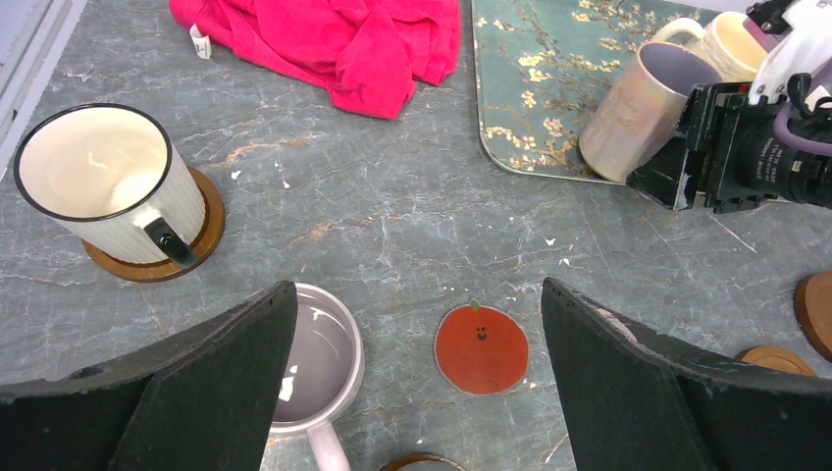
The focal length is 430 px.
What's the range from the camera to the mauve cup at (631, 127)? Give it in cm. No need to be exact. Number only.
39
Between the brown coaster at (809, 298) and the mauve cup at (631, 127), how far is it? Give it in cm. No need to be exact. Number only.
29
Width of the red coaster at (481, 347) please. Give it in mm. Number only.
86
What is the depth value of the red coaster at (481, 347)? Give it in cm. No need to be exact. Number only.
38
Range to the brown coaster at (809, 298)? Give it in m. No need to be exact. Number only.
0.46
